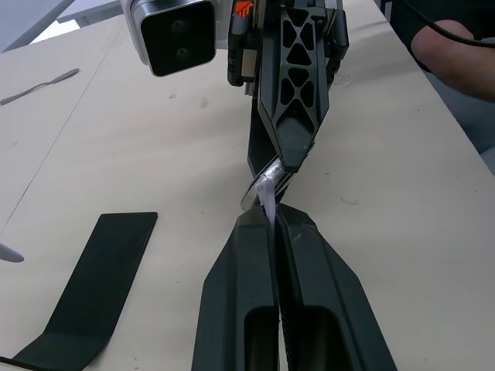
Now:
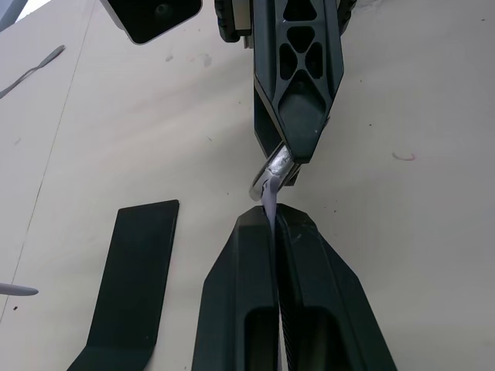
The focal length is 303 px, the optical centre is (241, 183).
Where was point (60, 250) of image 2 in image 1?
[36, 244]
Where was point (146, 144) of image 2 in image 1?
[138, 162]
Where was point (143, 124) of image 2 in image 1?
[138, 145]
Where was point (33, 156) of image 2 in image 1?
[27, 158]
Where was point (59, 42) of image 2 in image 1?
[75, 66]
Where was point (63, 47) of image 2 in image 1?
[77, 70]
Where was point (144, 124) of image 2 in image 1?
[139, 146]
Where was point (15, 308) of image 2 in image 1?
out of view
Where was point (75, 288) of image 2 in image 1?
[43, 280]
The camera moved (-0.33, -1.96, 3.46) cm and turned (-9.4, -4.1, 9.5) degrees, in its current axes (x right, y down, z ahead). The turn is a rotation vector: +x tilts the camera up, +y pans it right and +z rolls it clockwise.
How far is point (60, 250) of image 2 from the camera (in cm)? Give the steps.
Same point in image 1: (36, 244)
Lens distortion: small
Corrected for the turn = (36, 244) rotated by (9.4, 4.1, -9.5) degrees = (79, 221)
Shift in y = 221 − 250 = -29 px
Pixels from centre = 221 − 183 = 38 px
Depth = (focal length × move down − pixels from centre × move ahead) ÷ shift = (303 × (-1.96) − 38 × 3.46) ÷ (-29) = (-593.88 − 131.48) ÷ (-29) = -725.36 ÷ (-29) = 25.0 cm
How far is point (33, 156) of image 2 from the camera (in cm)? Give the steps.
Same point in image 1: (27, 158)
Lens distortion: small
Corrected for the turn = (27, 158) rotated by (9.4, 4.1, -9.5) degrees = (49, 143)
Shift in x = 49 − 33 = 16 px
Pixels from centre = 49 − 241 = -192 px
Depth = (focal length × move right − pixels from centre × move ahead) ÷ shift = (303 × (-0.33) − (-192) × 3.46) ÷ 16 = (-99.99 − (-664.32)) ÷ 16 = 564.33 ÷ 16 = 35.3 cm
